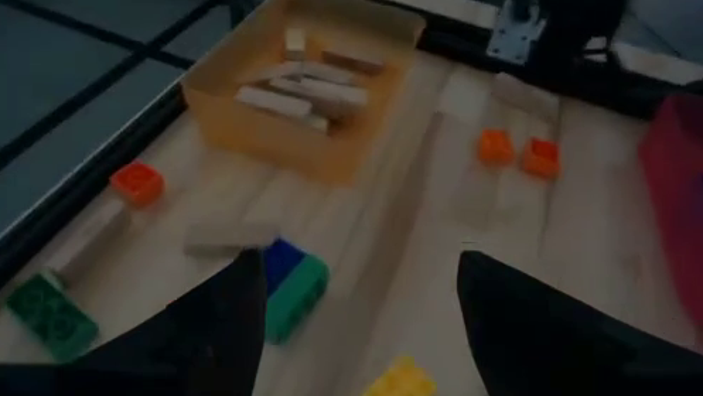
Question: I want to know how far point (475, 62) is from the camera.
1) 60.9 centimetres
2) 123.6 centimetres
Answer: 1)

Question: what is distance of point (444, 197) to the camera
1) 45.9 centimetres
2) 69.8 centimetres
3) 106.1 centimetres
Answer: 1)

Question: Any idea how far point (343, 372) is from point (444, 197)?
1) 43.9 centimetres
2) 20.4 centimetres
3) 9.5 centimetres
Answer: 2)

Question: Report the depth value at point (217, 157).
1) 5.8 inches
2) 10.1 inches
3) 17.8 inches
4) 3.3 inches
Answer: 3)

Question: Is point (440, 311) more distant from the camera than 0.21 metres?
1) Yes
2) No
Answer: 1)

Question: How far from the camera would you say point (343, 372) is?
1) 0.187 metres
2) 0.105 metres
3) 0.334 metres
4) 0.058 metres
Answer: 3)

